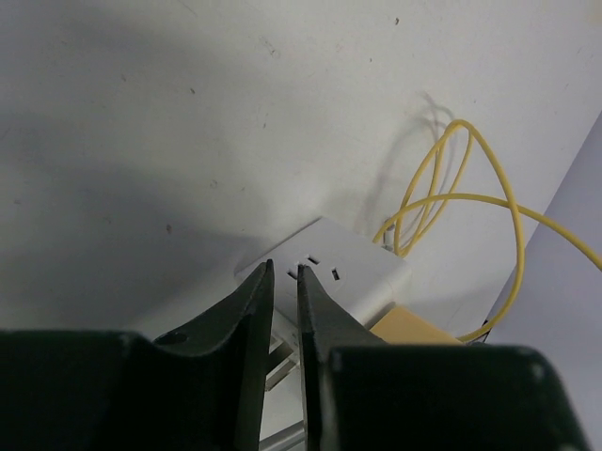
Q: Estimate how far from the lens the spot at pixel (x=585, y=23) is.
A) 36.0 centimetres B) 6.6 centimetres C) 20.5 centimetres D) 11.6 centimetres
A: A
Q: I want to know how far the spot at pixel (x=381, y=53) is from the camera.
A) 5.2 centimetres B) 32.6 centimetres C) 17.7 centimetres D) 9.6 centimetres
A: C
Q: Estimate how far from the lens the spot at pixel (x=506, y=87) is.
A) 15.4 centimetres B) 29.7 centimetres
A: B
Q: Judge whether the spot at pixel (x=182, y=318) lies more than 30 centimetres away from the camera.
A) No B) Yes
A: A
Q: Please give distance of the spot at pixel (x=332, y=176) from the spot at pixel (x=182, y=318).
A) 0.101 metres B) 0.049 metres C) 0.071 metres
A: A
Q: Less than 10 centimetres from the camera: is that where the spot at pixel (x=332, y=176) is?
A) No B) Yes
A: A
